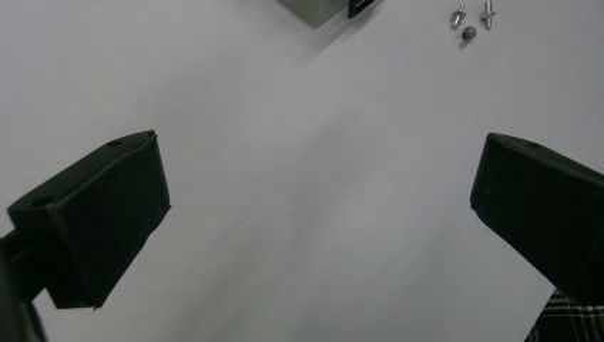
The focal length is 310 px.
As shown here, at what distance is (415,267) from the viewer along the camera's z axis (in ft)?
0.541

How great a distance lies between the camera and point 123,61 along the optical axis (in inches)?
7.65

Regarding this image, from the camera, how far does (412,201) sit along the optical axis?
0.581ft

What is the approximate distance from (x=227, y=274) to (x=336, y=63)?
0.480 feet

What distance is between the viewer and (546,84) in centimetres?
21.1

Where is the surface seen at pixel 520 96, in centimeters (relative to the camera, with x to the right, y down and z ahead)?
(14.7, -5.1, 20.7)

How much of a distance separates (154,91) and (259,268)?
0.124 meters

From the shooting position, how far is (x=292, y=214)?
0.170m

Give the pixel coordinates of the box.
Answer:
(318, 7)

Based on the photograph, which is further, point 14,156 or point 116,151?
point 14,156

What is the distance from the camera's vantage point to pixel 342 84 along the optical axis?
7.87 inches

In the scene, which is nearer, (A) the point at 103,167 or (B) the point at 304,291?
(A) the point at 103,167

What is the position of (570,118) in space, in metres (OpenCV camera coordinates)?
(0.178, -0.035, 0.204)

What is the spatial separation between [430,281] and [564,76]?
0.584 feet

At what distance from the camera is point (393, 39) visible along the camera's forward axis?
8.46 inches

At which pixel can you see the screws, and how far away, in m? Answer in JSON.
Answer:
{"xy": [469, 34], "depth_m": 0.215}

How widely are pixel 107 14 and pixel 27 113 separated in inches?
3.20

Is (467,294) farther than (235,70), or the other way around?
(235,70)

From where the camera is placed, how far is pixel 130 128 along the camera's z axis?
18.0cm
